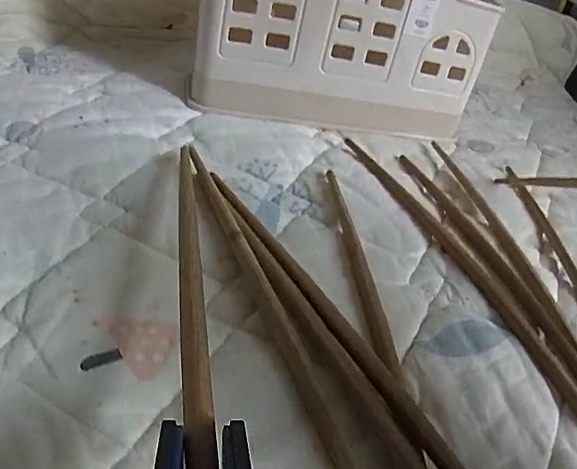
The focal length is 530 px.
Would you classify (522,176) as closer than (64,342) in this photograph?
No

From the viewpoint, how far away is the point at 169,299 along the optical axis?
197 millimetres

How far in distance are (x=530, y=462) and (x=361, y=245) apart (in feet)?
0.40

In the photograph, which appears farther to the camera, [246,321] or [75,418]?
[246,321]

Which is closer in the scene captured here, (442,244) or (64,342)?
(64,342)

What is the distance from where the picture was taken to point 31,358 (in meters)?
0.16

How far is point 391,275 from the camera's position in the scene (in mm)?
238

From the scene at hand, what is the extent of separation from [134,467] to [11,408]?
4.6cm

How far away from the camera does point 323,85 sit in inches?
12.55

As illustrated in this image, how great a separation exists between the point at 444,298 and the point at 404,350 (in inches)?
1.69

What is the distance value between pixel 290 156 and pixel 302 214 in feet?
0.16

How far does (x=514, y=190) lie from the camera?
0.33m

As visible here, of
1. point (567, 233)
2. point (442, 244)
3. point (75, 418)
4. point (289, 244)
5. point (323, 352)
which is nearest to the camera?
point (75, 418)

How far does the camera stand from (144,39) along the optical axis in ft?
1.29

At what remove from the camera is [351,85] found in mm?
321

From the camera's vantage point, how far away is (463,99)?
1.145 ft

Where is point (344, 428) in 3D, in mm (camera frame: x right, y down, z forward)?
(21, 66, 172)

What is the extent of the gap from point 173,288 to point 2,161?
12.5 cm

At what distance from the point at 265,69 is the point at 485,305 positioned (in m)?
0.18

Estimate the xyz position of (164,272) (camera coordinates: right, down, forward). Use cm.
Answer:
(-5.0, 1.5, 20.8)

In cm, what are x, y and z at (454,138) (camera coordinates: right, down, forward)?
(12.1, -7.1, 36.8)

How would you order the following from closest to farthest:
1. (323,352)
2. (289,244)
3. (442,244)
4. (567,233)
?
(323,352), (289,244), (442,244), (567,233)

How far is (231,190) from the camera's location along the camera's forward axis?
0.26 metres
